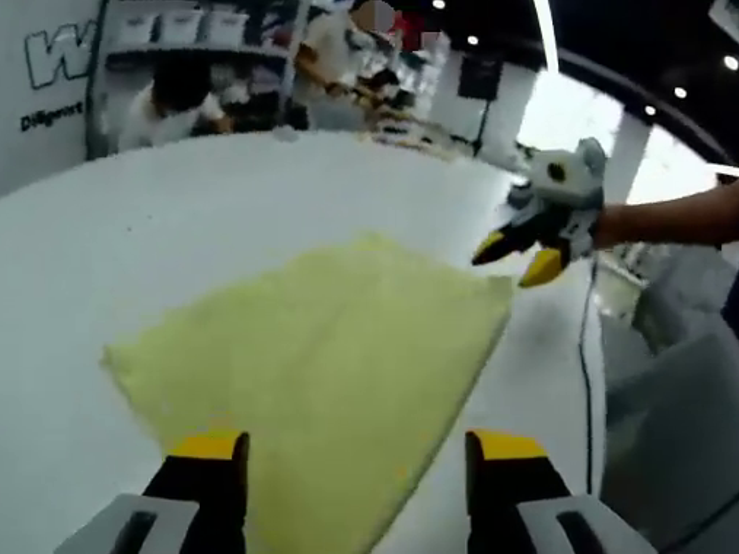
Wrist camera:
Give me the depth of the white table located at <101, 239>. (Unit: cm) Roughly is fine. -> 29
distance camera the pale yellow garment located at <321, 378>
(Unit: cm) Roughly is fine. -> 21
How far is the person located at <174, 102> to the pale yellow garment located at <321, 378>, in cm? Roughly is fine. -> 112
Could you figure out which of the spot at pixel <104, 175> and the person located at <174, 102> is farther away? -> person located at <174, 102>
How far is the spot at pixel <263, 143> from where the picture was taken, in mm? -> 898
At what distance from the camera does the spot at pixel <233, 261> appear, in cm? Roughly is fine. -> 31
